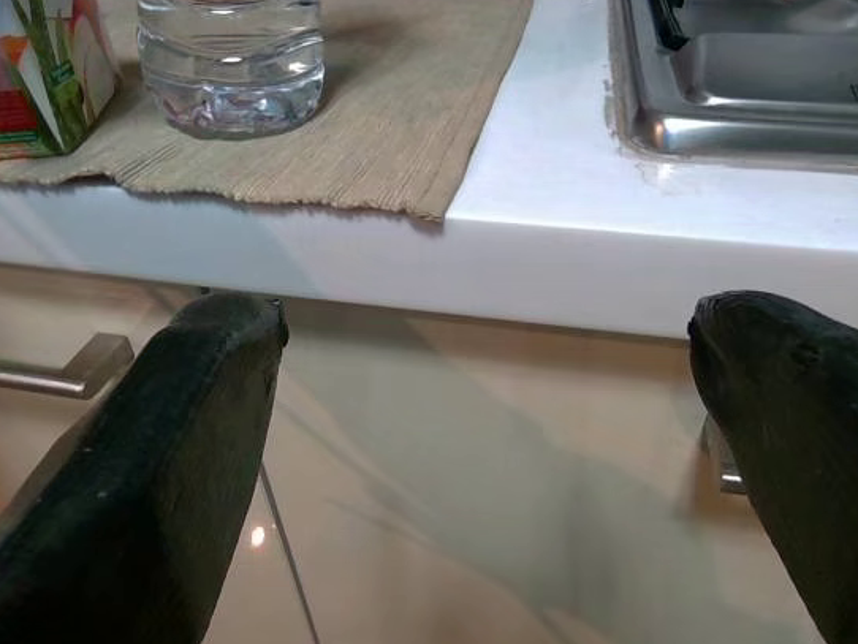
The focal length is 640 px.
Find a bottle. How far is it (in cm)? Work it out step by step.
Position in the image: (231, 64)
Edges: (140, 16), (319, 13)
Apparent span = √((319 − 140)² + (16 − 13)²) = 179 px
True span ≈ 6.3 cm
Depth = focal length × true span / apparent span = 640 × 6.3 / 179 = 22.5 cm
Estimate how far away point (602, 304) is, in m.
0.183
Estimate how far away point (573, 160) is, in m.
0.205
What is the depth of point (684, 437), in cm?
22.4
